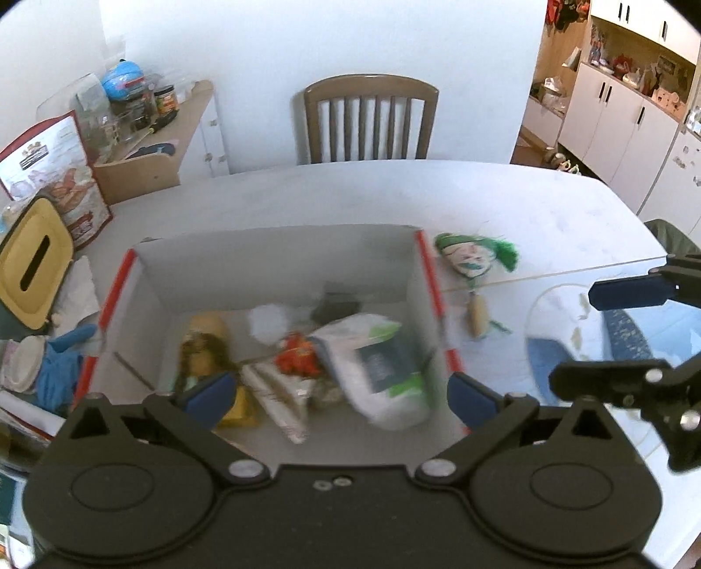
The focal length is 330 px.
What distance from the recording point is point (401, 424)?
211mm

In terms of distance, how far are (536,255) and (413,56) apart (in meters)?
0.874

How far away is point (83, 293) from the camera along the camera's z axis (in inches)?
13.02

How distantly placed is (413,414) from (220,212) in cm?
37.7

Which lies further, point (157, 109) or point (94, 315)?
point (157, 109)

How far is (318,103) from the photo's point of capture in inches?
32.85

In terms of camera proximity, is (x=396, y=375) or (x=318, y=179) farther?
(x=318, y=179)

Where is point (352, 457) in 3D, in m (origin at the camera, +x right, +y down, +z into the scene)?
(0.007, 0.128, 0.241)

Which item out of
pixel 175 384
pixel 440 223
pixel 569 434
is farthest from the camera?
pixel 440 223

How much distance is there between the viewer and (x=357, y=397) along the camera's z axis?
212 millimetres

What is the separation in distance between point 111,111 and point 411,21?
2.966 feet

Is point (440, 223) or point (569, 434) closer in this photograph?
point (569, 434)

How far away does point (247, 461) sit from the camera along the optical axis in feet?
0.200

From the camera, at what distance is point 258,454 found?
0.240 meters

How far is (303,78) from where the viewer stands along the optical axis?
0.863m

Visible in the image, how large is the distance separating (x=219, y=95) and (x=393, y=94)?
54.7cm

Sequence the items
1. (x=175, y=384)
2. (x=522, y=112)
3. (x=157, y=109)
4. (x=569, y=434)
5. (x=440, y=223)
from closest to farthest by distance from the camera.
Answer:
(x=569, y=434), (x=175, y=384), (x=440, y=223), (x=157, y=109), (x=522, y=112)

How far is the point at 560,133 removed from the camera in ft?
6.198

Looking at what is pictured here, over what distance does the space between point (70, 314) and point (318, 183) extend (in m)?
0.403

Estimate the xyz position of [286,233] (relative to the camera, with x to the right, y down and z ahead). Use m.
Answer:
(-0.047, -0.053, 0.261)

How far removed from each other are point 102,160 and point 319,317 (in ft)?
1.948

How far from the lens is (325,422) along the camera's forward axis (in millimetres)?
258

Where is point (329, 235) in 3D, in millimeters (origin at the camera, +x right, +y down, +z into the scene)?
(-12, -51, 264)
